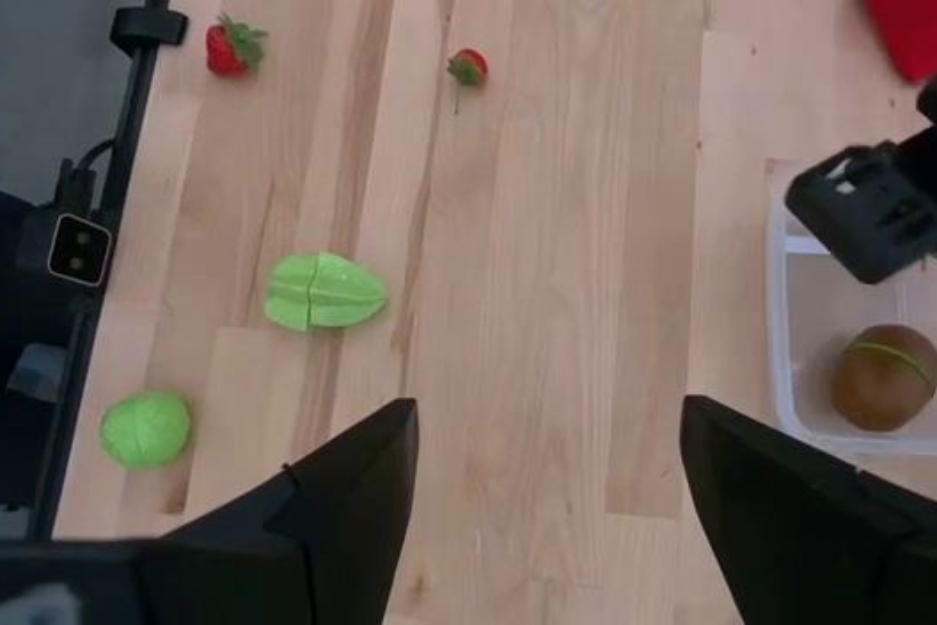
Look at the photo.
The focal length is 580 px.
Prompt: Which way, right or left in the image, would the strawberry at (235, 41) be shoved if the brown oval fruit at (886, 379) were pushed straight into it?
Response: left

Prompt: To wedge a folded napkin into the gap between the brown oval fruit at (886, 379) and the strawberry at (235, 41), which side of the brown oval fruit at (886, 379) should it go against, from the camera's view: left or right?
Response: left

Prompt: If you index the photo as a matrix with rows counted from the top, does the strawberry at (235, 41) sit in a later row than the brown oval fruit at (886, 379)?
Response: no

